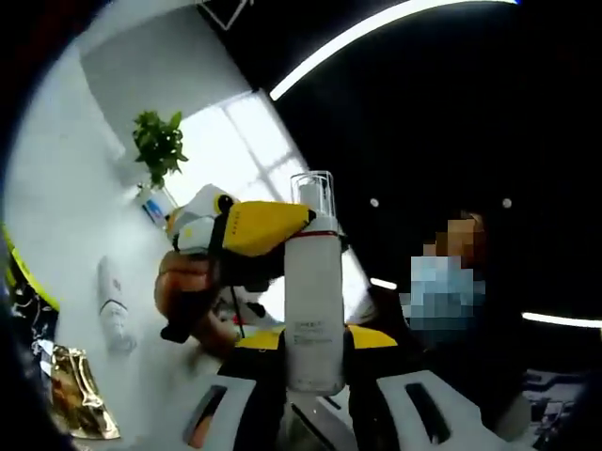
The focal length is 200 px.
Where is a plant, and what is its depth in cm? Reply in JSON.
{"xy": [157, 138], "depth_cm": 57.6}
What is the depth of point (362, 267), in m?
3.192
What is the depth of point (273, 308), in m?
2.743
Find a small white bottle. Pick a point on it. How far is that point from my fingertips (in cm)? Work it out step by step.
Where the fingertips would meet: pixel (307, 314), depth: about 12.4 cm
Small white bottle: pixel (314, 331), depth: about 8.8 cm
Forward = object depth - fingertip depth = 8.8 - 12.4 = -3.6 cm
Right of the fingertips: about 0.4 cm
Down from the fingertips: about -0.6 cm
Distance = sqrt(forward^2 + right^2 + down^2) = sqrt((-3.6)^2 + 0.4^2 + (-0.6)^2) = 3.7 cm
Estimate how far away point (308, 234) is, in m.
0.105
